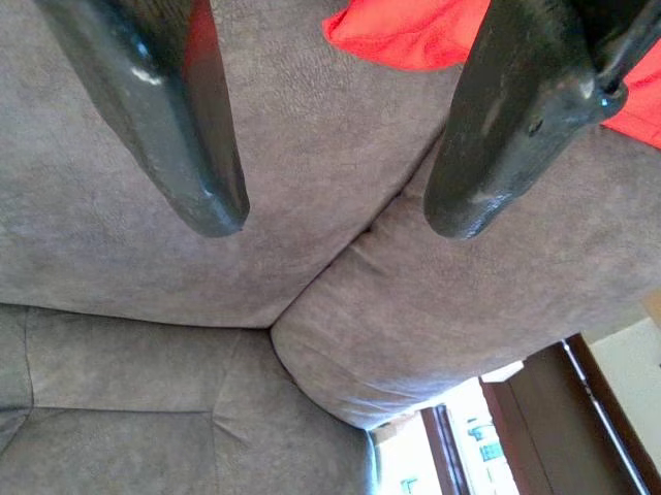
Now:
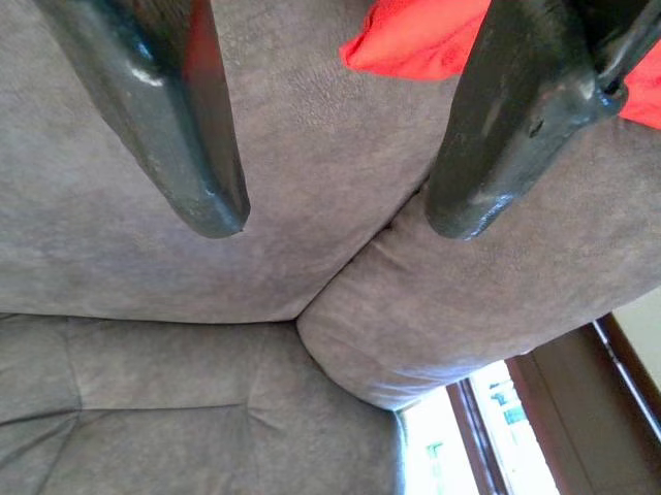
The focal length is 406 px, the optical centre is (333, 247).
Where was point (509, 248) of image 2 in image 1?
[486, 250]
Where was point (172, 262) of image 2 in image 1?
[144, 250]
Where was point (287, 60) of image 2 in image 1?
[273, 42]
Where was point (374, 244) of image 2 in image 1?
[353, 248]
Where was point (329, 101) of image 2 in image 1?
[313, 89]
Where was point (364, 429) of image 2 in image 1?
[333, 446]
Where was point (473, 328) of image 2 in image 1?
[448, 337]
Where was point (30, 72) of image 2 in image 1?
[6, 28]
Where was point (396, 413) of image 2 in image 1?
[368, 432]
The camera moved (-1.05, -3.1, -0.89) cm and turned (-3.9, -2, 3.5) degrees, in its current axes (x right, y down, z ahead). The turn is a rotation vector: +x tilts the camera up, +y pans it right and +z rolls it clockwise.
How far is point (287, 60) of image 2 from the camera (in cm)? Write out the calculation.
Match in image 1: (273, 42)
Lens distortion: small
With the camera's turn undone = (273, 42) rotated by (3.9, 2, -3.5) degrees = (272, 11)
Shift in y = 11 - 60 = -49 px
Pixels from centre = 11 - 247 = -236 px
Depth = (focal length * move down - pixels from centre * move ahead) / shift = (406 * (-3.1) - (-236) * (-0.89)) / (-49) = (-1258.6 - 210.04) / (-49) = -1468.64 / (-49) = 30.0 cm
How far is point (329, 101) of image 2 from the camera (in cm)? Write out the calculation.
Match in image 1: (313, 89)
Lens distortion: small
With the camera's turn undone = (313, 89) rotated by (3.9, 2, -3.5) degrees = (316, 58)
Shift in y = 58 - 101 = -43 px
Pixels from centre = 58 - 247 = -189 px
Depth = (focal length * move down - pixels from centre * move ahead) / shift = (406 * (-3.1) - (-189) * (-0.89)) / (-43) = (-1258.6 - 168.21) / (-43) = -1426.81 / (-43) = 33.2 cm
